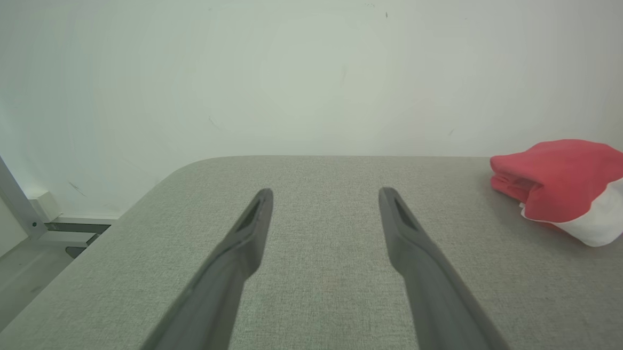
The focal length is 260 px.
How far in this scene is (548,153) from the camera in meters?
0.269

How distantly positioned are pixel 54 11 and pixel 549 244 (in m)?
0.984

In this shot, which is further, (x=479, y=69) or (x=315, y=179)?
(x=479, y=69)

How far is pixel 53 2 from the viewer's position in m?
0.567

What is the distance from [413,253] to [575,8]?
2.488ft

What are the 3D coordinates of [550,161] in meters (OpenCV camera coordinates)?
(0.250, -0.015, 0.256)

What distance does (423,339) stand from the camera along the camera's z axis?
63mm

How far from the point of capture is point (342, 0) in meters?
0.529

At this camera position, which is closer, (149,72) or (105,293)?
(105,293)

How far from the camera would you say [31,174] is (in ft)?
2.465

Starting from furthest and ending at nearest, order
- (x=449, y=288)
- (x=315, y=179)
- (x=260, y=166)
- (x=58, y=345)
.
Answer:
(x=260, y=166) → (x=315, y=179) → (x=58, y=345) → (x=449, y=288)

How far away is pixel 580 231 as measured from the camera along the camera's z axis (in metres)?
0.218

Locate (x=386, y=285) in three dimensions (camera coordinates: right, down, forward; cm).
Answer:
(6.7, 9.9, 22.3)

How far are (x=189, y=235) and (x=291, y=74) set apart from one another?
16.72 inches

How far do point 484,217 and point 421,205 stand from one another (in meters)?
0.072

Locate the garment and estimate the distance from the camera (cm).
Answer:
(568,182), 22.3 cm

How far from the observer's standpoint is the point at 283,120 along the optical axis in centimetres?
63.5

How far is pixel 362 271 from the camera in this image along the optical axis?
23.7cm
